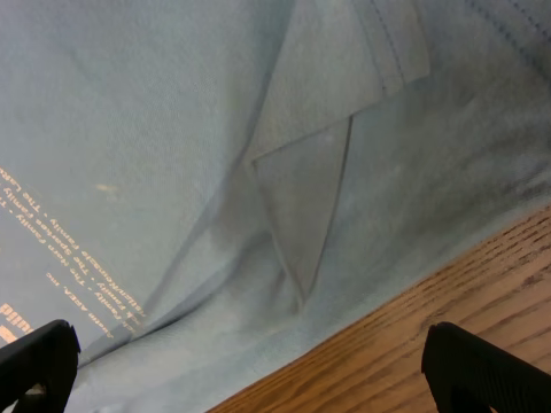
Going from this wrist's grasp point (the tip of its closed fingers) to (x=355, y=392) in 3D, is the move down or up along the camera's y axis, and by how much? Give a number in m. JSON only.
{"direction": "down", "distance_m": 0.064}

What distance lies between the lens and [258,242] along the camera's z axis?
17.1 cm

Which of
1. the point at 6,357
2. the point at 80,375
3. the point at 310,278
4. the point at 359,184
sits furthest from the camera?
the point at 80,375

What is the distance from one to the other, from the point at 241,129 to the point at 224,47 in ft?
0.10

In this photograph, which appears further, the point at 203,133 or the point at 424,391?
the point at 424,391

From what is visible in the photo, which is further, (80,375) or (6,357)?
(80,375)

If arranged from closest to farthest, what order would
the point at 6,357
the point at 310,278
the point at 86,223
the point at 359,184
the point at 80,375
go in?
1. the point at 6,357
2. the point at 359,184
3. the point at 310,278
4. the point at 86,223
5. the point at 80,375

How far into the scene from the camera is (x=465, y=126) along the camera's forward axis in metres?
0.13

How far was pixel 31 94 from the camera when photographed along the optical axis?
0.553 ft

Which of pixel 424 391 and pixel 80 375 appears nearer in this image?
pixel 424 391

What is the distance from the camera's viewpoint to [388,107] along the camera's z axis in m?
0.14

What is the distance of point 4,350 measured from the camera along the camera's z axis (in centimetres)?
7.0

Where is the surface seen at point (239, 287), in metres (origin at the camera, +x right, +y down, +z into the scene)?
(-0.018, 0.040, 0.184)

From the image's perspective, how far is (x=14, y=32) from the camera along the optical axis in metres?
0.16

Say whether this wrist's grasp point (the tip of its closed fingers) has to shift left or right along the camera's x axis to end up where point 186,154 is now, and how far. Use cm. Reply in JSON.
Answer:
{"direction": "left", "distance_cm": 3.3}

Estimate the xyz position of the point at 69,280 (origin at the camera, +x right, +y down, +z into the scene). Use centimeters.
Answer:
(-12.3, 4.4, 21.4)

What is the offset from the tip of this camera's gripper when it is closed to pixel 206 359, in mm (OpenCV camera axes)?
(-33, 54, 117)

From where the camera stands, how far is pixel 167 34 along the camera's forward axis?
144 mm

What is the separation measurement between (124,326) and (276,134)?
0.502 ft

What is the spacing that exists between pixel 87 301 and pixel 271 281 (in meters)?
0.12

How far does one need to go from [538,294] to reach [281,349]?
11.5 centimetres

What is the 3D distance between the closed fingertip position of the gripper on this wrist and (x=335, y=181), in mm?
78

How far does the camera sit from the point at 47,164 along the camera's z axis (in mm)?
183

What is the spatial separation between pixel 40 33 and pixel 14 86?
0.105 feet

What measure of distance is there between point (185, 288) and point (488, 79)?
0.16 m

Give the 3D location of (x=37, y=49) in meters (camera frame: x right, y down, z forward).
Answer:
(-0.107, -0.070, 0.159)

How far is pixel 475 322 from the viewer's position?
0.548ft
